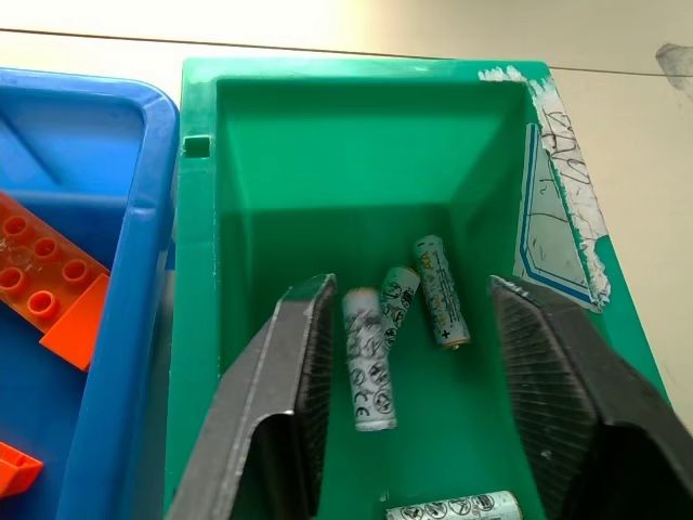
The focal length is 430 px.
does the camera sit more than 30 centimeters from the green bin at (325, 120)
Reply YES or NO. NO
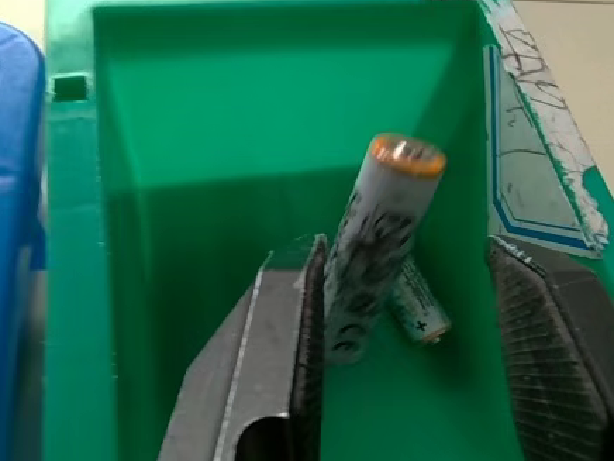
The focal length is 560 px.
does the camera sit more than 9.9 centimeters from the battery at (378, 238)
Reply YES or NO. YES
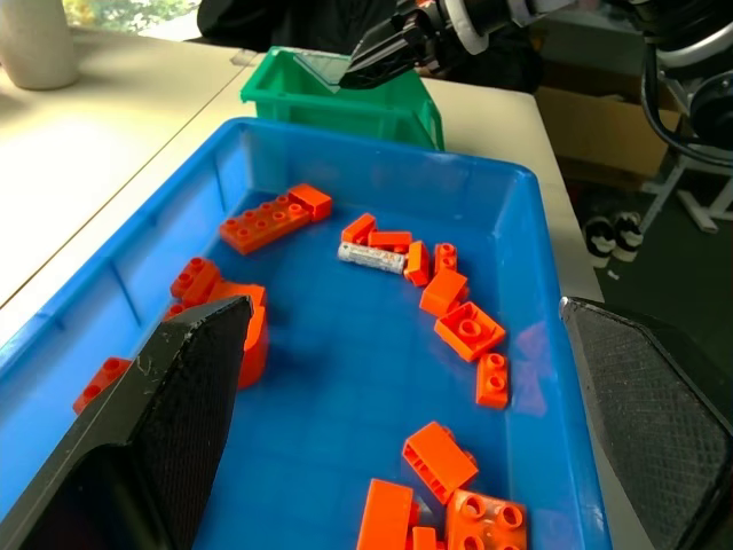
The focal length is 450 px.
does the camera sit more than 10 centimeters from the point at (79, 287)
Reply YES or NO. YES
